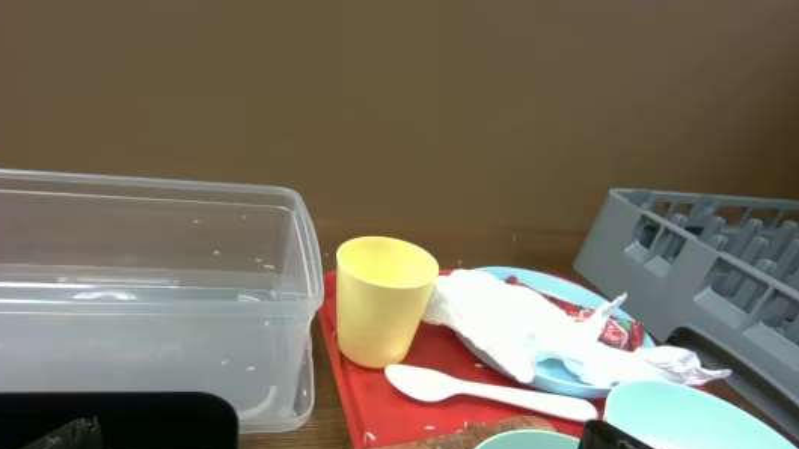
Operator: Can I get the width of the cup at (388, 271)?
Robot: 6.6 centimeters
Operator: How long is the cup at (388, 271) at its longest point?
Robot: 9.8 centimeters
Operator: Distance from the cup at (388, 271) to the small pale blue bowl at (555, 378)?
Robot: 16.0 centimeters
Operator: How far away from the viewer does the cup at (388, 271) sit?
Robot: 39.6 centimeters
